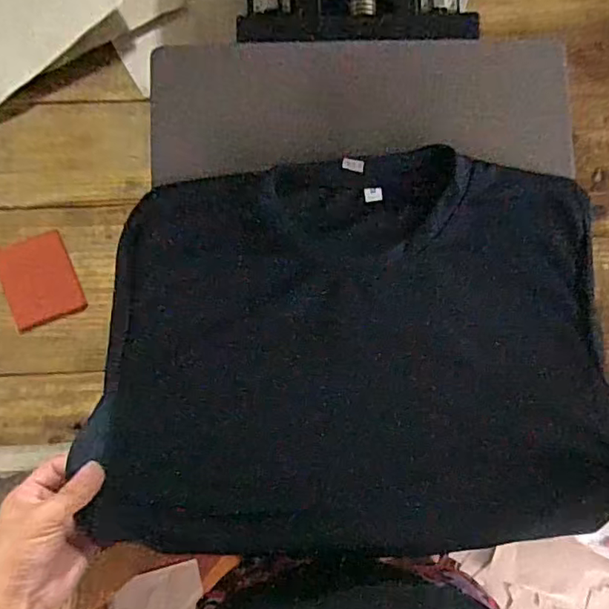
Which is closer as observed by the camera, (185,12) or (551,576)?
(185,12)

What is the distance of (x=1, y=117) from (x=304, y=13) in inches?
14.10

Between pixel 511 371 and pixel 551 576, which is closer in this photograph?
pixel 511 371

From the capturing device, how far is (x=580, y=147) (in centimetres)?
65.5

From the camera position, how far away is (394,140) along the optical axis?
512mm

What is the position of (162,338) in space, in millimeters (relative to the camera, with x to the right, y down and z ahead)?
(-124, 32, 494)

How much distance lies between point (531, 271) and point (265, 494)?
32.1 cm

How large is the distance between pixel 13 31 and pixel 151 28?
0.15m

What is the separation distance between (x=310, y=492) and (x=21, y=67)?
567 millimetres

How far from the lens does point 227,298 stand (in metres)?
0.50

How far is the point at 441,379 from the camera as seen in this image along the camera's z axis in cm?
51.7

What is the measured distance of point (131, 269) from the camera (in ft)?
1.66

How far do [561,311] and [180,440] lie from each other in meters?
0.36

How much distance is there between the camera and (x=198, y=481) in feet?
1.62

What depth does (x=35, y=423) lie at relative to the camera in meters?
0.62

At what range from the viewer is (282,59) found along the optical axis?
1.858 feet

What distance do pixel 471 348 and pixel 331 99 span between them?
0.883 feet

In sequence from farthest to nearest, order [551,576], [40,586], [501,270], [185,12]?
[551,576], [185,12], [501,270], [40,586]

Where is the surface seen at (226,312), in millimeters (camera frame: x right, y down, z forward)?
(-69, 9, 505)

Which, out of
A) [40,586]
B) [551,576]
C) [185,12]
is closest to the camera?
[40,586]

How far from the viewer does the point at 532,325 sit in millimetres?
490

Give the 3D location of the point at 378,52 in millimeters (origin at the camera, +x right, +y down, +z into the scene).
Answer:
(75, -243, 561)

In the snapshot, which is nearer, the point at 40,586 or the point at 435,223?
the point at 40,586
